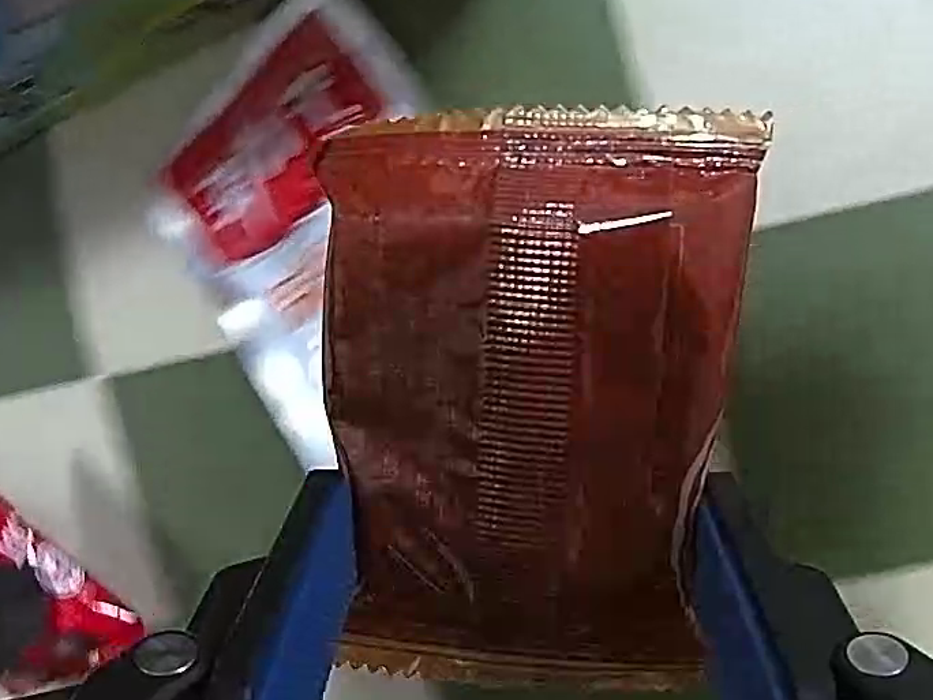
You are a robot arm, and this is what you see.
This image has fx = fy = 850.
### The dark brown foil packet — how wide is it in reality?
4.8 centimetres

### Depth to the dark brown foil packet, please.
9.3 centimetres

